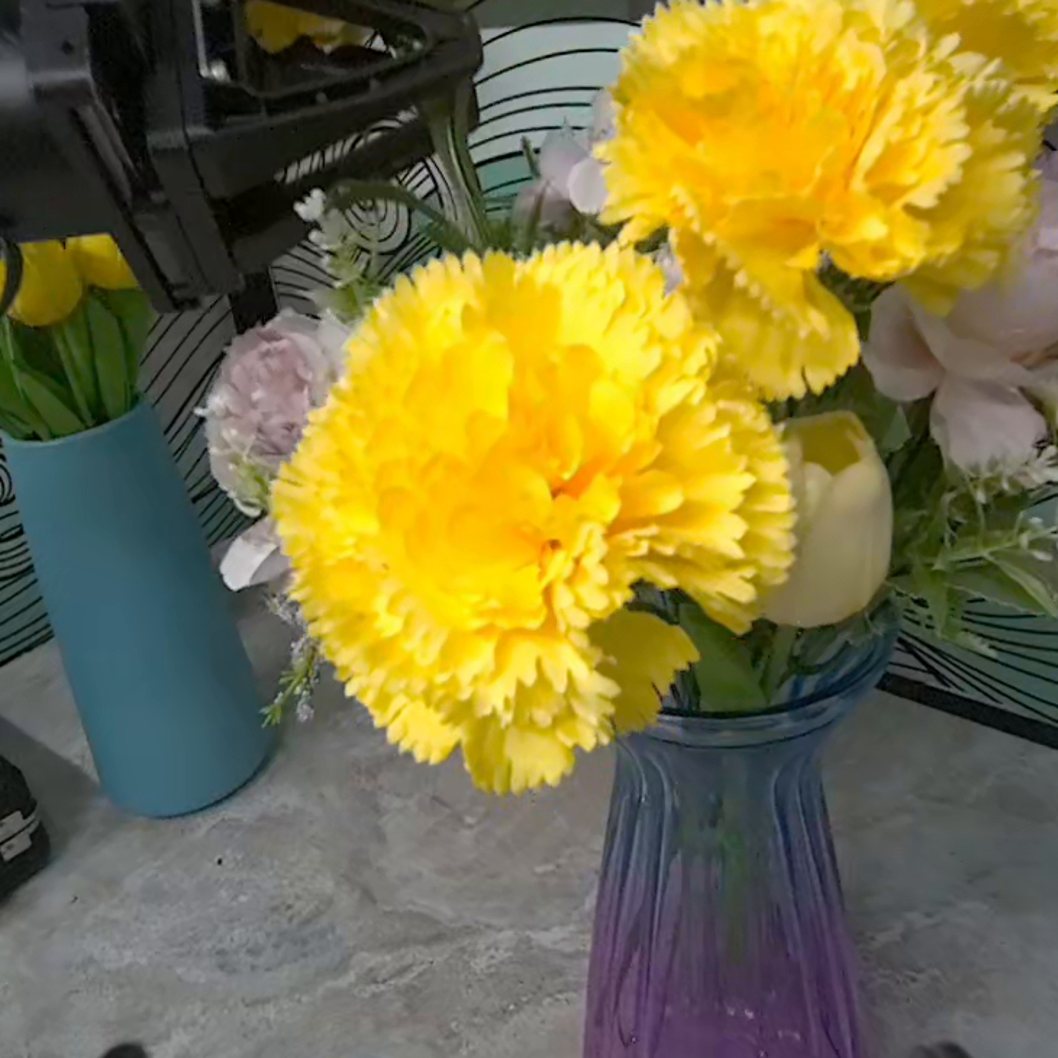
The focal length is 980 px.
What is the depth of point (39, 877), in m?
0.530
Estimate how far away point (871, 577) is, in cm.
20.3
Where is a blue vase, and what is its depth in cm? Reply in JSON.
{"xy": [135, 622], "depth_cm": 50.7}
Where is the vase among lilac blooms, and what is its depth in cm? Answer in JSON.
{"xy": [731, 950], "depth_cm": 30.5}
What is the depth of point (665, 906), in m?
0.307
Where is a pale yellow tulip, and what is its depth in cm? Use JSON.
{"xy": [835, 516], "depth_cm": 19.3}
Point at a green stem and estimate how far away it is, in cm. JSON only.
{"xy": [454, 141], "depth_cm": 26.7}
